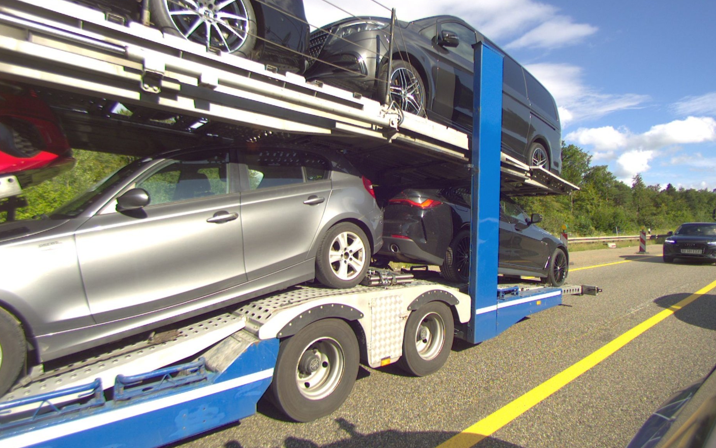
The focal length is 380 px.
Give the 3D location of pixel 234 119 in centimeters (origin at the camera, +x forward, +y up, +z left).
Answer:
(272, 71, 87)

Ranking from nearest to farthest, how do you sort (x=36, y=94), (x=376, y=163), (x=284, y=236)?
1. (x=36, y=94)
2. (x=284, y=236)
3. (x=376, y=163)

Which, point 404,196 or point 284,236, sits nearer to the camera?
point 284,236

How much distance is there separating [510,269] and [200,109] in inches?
182

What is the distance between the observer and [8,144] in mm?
2103

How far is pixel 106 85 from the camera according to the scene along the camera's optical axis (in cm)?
219

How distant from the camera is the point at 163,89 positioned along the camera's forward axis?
239 centimetres

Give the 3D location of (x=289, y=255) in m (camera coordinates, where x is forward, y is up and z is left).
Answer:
(3.21, -0.25, 0.57)

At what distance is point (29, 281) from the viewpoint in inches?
82.4

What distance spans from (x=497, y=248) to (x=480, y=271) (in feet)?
1.36

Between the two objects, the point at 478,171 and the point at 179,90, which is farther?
the point at 478,171

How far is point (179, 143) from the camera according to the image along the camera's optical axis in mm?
4461

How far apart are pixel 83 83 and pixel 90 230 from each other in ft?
2.86

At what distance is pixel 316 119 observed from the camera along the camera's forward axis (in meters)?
3.13

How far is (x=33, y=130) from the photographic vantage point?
2.21 m

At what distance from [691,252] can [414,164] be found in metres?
15.1

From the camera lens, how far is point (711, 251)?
14.5 m

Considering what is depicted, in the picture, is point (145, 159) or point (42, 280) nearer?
point (42, 280)

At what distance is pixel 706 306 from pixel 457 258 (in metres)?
5.74

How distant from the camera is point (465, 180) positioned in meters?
5.02

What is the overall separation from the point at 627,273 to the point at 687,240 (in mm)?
5769

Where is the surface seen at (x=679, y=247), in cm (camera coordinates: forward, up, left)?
(1517, -88, -1266)

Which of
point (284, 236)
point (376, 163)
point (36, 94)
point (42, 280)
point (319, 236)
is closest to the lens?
point (42, 280)
